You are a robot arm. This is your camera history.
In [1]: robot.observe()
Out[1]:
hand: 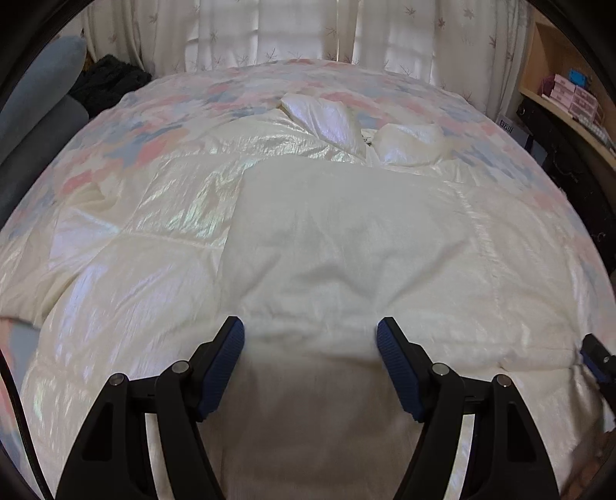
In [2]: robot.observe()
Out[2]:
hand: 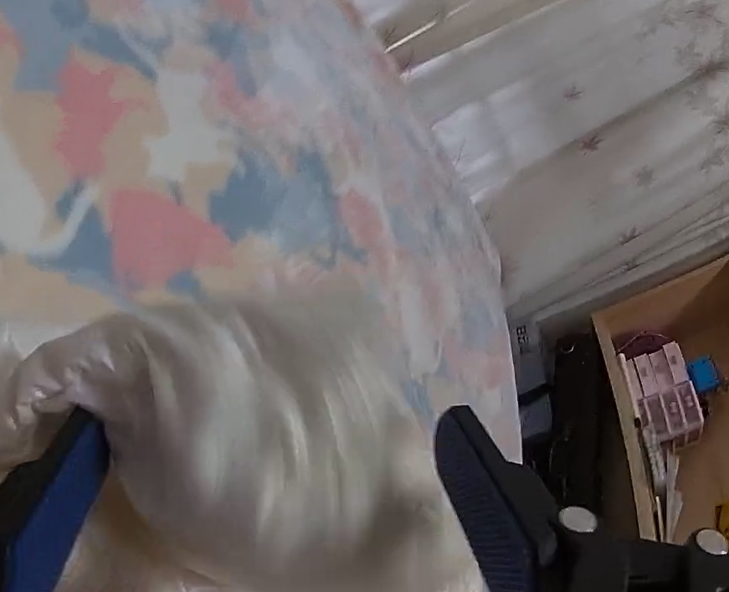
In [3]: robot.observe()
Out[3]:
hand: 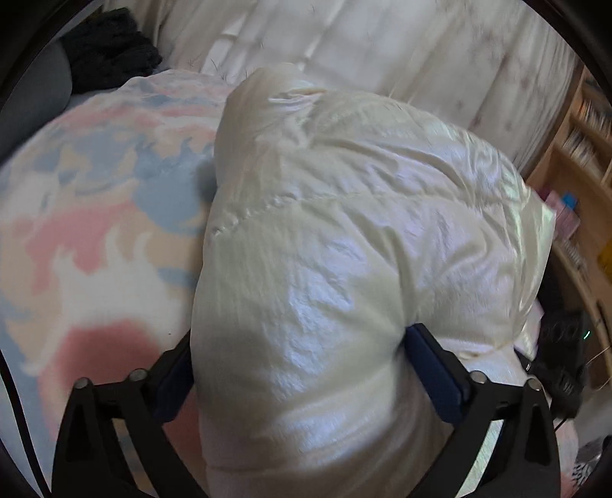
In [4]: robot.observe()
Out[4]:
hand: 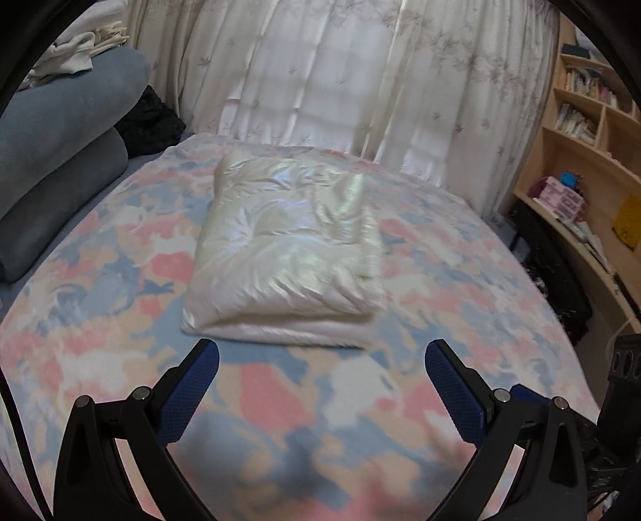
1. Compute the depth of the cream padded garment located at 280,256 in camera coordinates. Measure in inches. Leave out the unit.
11.3
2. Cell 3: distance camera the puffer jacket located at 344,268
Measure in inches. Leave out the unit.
3.3
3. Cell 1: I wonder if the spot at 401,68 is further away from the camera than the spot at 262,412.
Yes.
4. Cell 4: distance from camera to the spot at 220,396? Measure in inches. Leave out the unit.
9.3
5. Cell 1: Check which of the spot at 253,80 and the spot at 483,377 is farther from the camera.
spot at 253,80
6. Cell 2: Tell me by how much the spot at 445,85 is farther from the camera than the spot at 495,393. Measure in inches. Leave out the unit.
12.2
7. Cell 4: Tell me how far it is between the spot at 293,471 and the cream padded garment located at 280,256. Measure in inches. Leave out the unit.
9.6
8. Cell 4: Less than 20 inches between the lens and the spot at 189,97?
No.
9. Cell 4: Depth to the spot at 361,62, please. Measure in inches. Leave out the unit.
32.6
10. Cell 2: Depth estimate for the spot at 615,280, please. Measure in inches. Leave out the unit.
53.8
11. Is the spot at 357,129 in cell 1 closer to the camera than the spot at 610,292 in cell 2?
Yes.
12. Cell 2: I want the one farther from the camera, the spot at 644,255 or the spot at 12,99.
spot at 644,255
